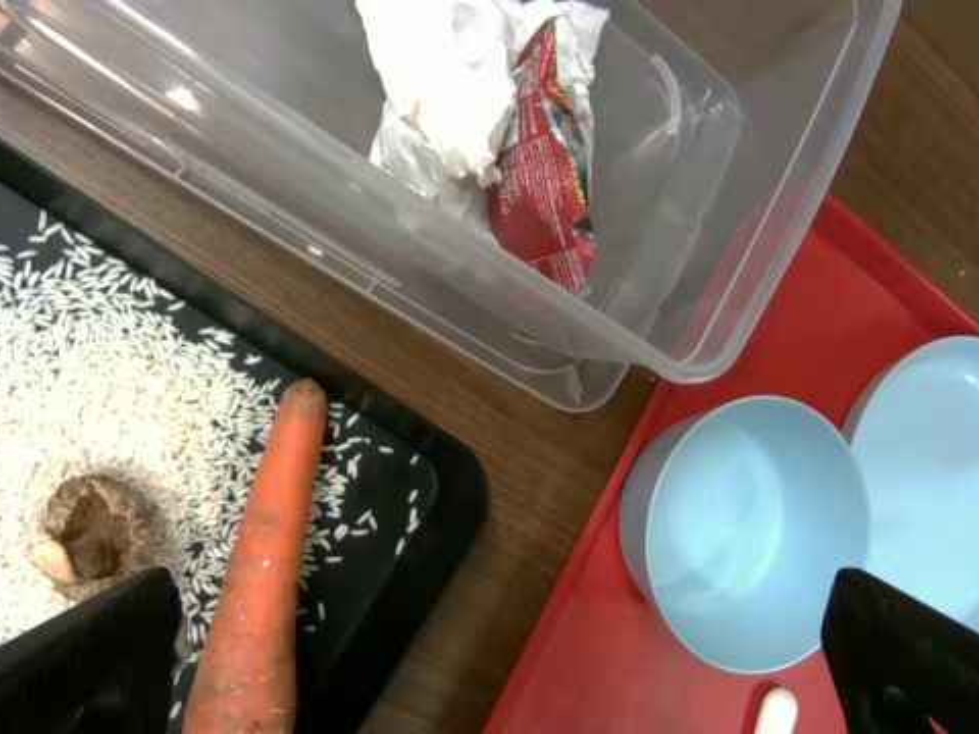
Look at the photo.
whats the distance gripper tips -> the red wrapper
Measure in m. approx 0.180 m
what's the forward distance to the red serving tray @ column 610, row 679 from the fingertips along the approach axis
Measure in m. 0.143 m or so.
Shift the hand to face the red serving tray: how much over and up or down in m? 0.048 m right and 0.196 m down in the gripper's frame.
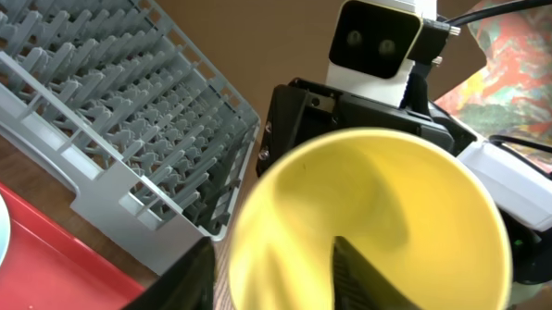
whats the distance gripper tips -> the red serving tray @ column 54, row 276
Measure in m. approx 0.332 m
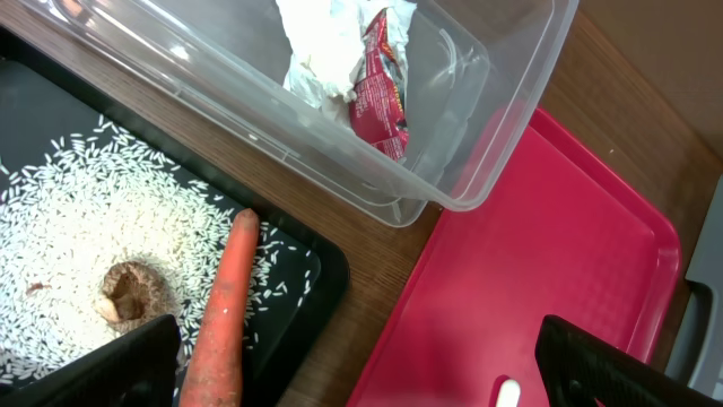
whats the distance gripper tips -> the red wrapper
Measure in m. approx 0.180 m
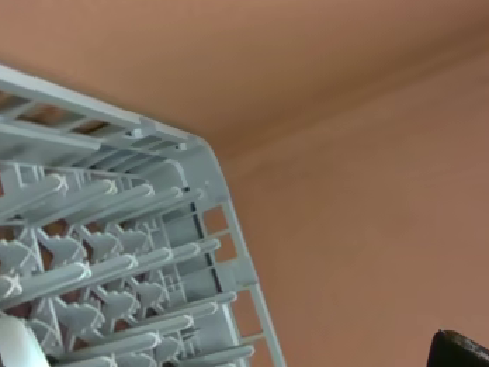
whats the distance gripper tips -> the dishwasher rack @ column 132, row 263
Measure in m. approx 0.212 m
